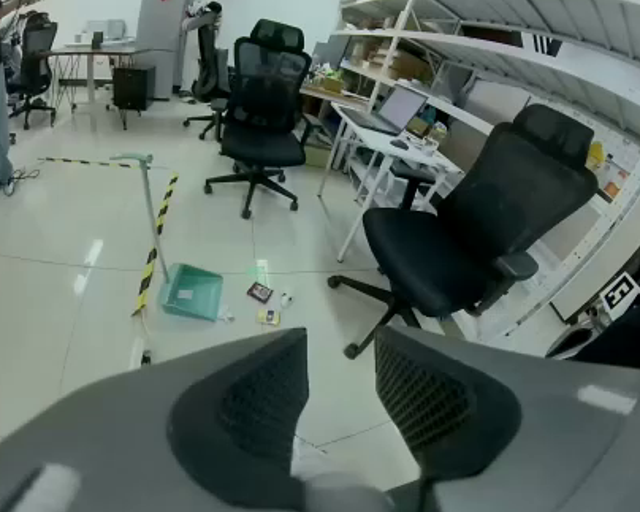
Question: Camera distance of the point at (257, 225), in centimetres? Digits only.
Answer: 147.0

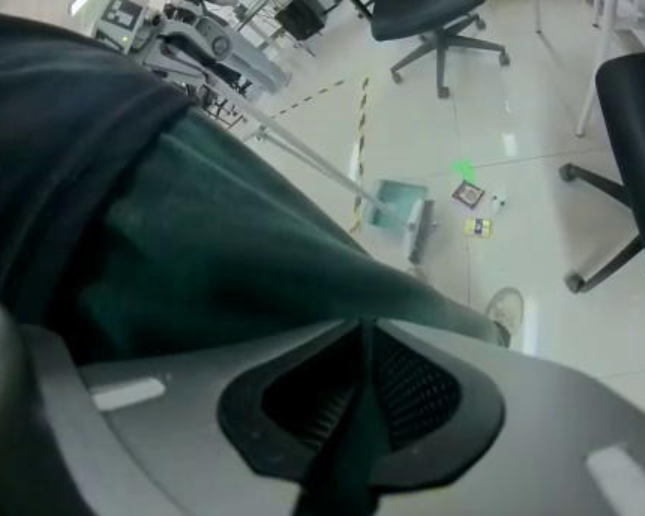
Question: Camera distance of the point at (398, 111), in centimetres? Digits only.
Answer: 101.2

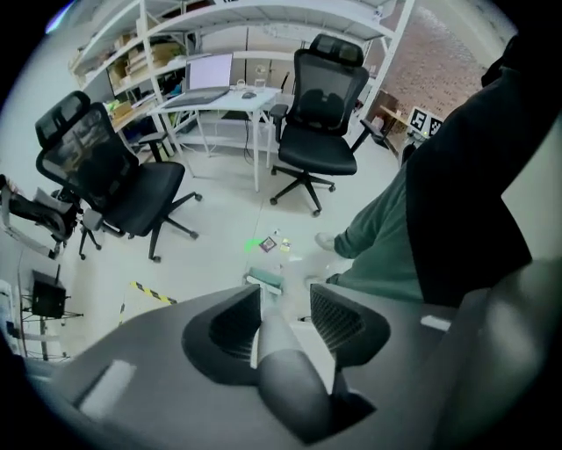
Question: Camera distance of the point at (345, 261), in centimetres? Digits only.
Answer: 99.3

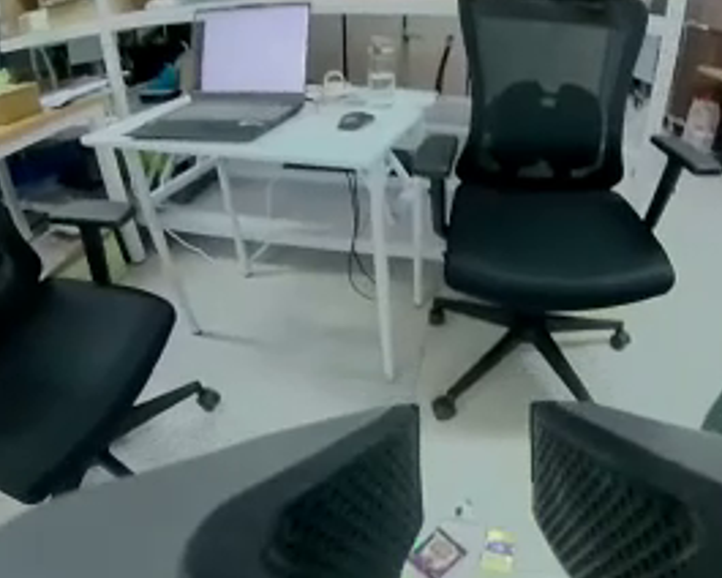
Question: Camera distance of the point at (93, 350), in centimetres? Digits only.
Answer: 80.6

